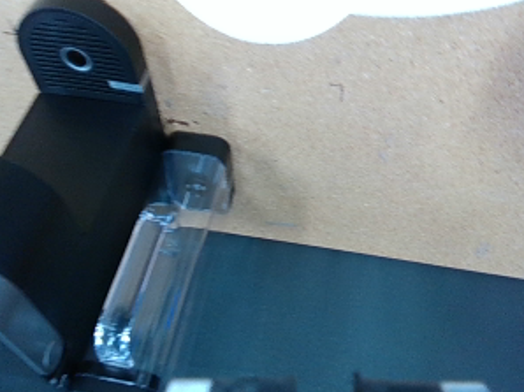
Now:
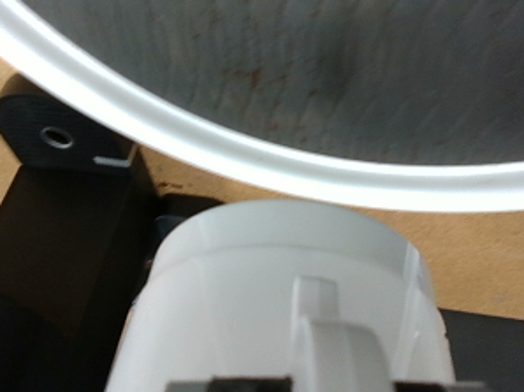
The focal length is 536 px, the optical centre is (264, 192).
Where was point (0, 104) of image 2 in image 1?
[28, 21]
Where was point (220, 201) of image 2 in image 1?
[224, 139]
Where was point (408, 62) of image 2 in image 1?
out of view
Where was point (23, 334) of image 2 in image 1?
[44, 207]
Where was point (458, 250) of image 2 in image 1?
[444, 193]
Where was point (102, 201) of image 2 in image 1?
[115, 123]
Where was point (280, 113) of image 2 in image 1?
out of view
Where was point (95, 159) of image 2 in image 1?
[110, 83]
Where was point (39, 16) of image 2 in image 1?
out of view
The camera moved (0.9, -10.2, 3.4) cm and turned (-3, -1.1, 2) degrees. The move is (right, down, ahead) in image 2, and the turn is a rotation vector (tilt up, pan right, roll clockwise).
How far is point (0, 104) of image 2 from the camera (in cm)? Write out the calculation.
Same point in image 1: (28, 21)
Lens distortion: small
Corrected for the turn = (28, 21) rotated by (3, 1.1, -2) degrees = (30, -1)
Disparity in y = -1 − 104 = -105 px
Pixels from centre = -1 − 192 = -193 px
Depth = (focal length × move down − pixels from centre × move ahead) / disparity = (536 × (-10.2) − (-193) × 3.4) / (-105) = (-5467.2 − (-656.2)) / (-105) = -4811 / (-105) = 45.8 cm
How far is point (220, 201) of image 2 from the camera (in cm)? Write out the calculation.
Same point in image 1: (224, 139)
Lens distortion: small
Corrected for the turn = (224, 139) rotated by (3, 1.1, -2) degrees = (232, 112)
Disparity in y = 112 − 201 = -89 px
Pixels from centre = 112 − 192 = -80 px
Depth = (focal length × move down − pixels from centre × move ahead) / disparity = (536 × (-10.2) − (-80) × 3.4) / (-89) = (-5467.2 − (-272)) / (-89) = -5195.2 / (-89) = 58.4 cm
